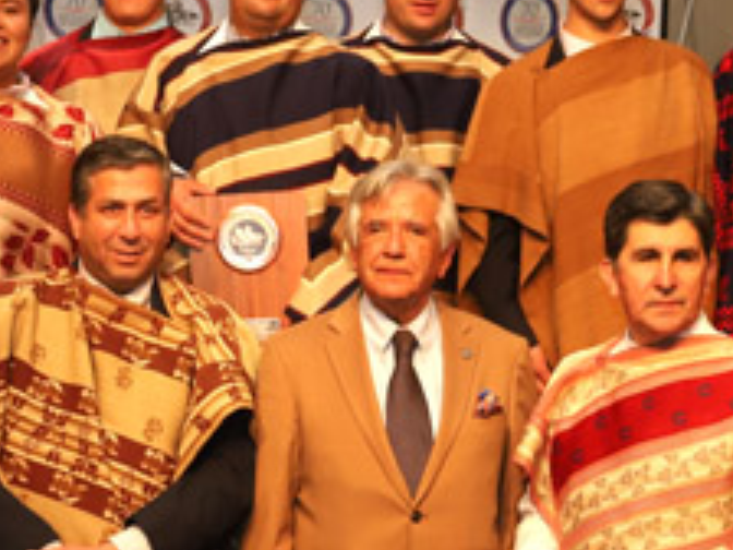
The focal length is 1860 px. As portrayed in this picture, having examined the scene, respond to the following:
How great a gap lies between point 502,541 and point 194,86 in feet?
4.45

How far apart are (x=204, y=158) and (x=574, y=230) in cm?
78

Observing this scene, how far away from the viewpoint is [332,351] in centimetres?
309

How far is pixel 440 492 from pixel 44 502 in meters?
0.63

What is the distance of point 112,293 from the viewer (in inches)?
122

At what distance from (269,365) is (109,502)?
1.16 ft

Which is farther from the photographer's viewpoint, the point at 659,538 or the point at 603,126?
the point at 603,126

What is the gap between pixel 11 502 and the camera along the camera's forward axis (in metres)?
2.88

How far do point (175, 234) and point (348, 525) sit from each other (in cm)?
92

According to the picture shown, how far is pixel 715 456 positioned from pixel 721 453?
0.01 m

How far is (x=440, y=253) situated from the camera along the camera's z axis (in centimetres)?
313

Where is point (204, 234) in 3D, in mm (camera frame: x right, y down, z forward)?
(-321, -80, 3694)

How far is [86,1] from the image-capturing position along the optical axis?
5.70m

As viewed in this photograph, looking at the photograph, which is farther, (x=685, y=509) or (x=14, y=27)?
(x=14, y=27)

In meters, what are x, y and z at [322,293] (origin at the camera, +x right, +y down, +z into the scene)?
(-0.09, 0.04, 3.69)

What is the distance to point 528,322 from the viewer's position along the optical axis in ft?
12.2

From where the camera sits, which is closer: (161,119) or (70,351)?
(70,351)

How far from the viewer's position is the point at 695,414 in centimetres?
286

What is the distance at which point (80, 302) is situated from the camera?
305 centimetres

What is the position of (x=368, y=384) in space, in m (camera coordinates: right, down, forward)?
(0.00, 0.18, 3.06)

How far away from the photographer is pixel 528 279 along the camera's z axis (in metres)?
3.73
